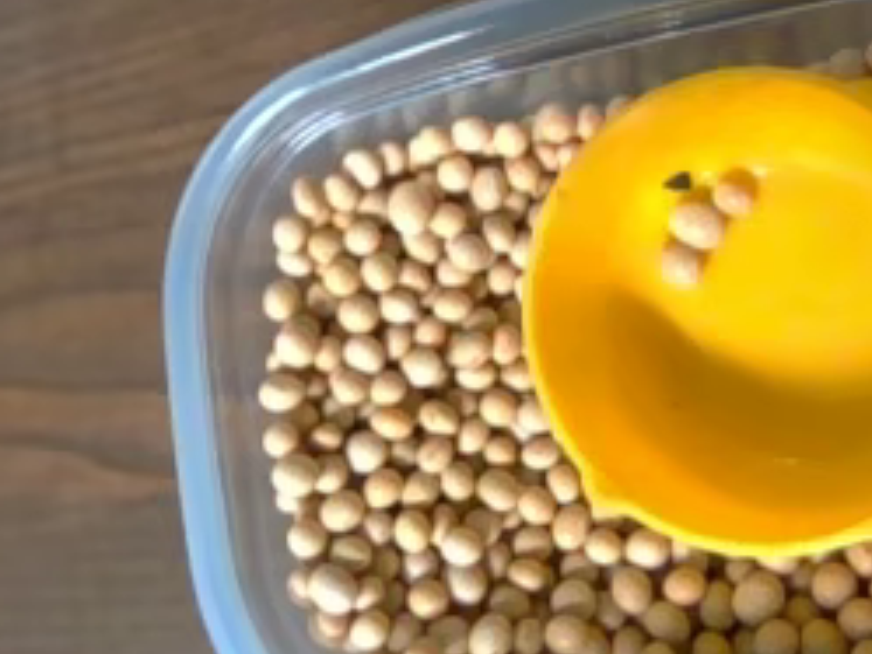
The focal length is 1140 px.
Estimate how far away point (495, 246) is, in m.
0.191
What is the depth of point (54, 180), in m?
0.301
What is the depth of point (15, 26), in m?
0.311
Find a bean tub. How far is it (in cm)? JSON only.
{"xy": [225, 257], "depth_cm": 19.1}
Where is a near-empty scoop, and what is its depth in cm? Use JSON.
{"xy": [768, 313], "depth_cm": 17.5}
